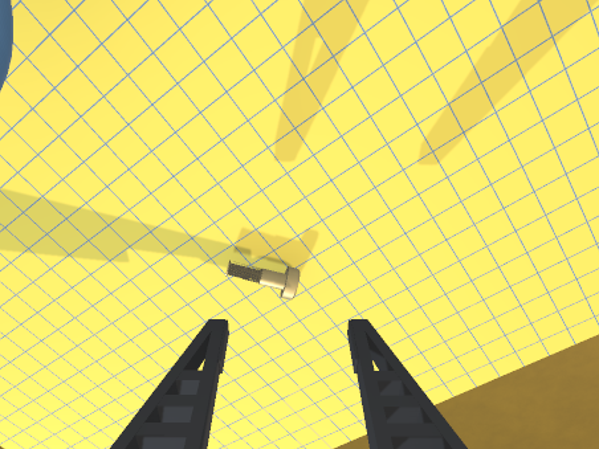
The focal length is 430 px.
When the bolt at (268,278) and the spot at pixel (553,337) are compared by distance to the camera, the closer is the bolt at (268,278).
From the viewpoint of this photo, the spot at pixel (178,76) is 0.128 m away.
Between the spot at pixel (399,69) and the spot at pixel (589,237), the one closer to the camera is the spot at pixel (399,69).
In camera coordinates, the spot at pixel (78,109) has a depth of 0.131 m.
Of the spot at pixel (384,3) and the spot at pixel (464,194), the one farther from the camera is the spot at pixel (464,194).
